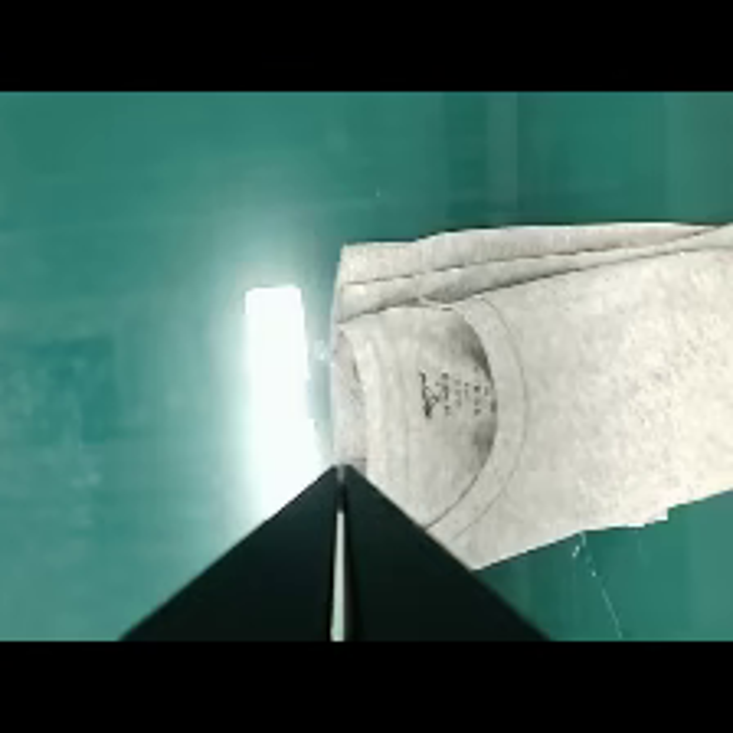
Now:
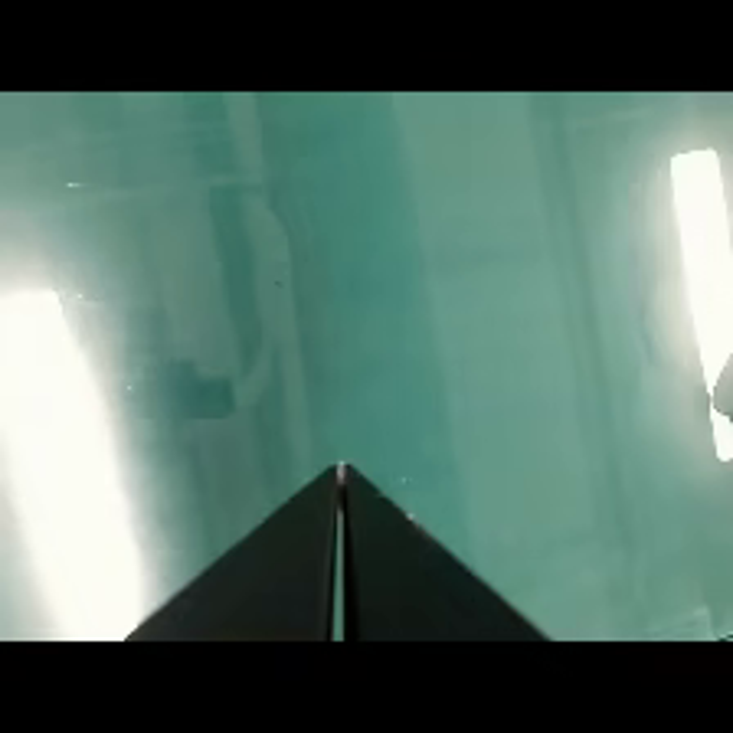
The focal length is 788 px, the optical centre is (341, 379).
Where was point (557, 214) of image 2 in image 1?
out of view
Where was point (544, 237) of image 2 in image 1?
out of view
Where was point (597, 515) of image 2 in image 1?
out of view
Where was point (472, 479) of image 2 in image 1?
out of view
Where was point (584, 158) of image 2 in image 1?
out of view
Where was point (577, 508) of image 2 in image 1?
out of view
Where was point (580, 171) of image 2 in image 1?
out of view
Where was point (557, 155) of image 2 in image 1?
out of view
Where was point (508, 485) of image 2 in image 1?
out of view
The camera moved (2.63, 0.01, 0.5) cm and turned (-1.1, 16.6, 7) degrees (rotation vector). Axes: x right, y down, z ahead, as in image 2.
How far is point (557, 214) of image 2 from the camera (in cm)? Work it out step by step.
Same point in image 1: out of view, so can't triangulate
Depth ≈ 30.9 cm
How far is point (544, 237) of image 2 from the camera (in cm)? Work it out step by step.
Same point in image 1: out of view, so can't triangulate
Depth ≈ 30.9 cm
